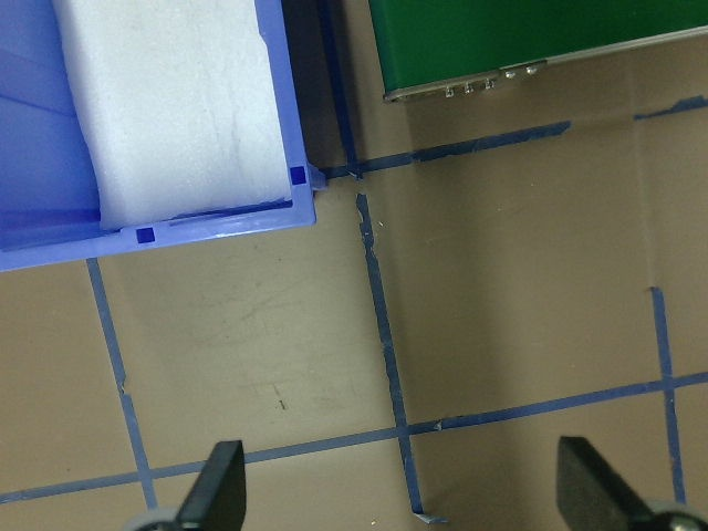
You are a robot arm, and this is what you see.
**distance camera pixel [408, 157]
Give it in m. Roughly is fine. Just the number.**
0.43

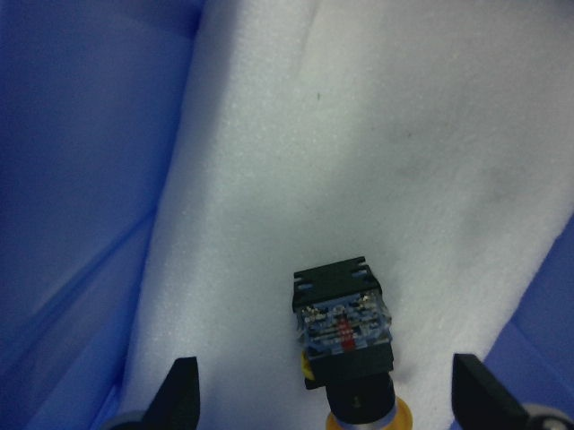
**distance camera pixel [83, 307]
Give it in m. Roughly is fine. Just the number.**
0.13

